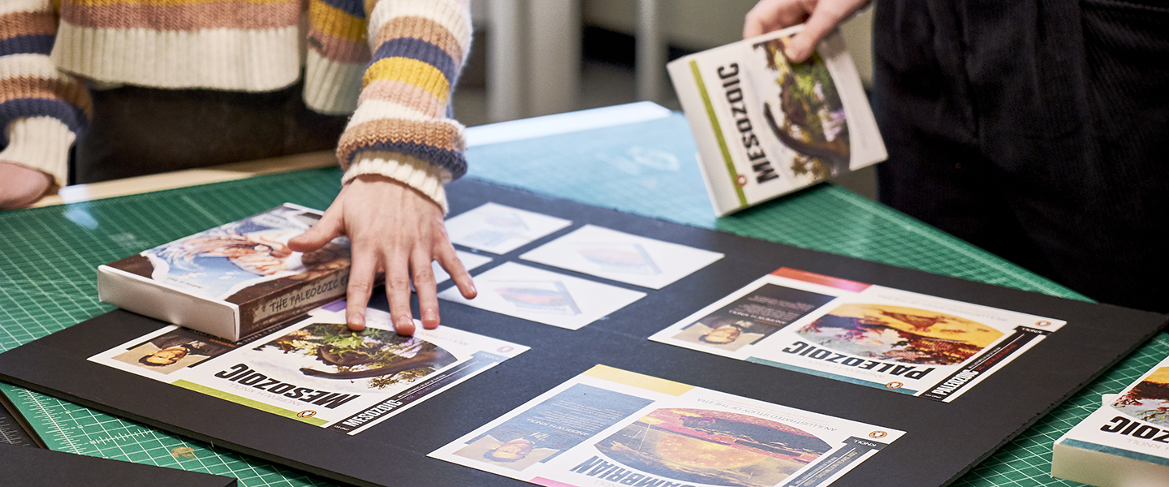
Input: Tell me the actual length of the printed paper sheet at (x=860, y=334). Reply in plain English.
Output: close to 26.6 centimeters
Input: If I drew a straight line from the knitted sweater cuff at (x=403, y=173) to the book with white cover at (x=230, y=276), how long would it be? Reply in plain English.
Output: Estimated: 15.0 centimeters.
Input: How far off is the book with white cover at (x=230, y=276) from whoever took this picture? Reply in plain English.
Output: Around 106.9 centimeters.
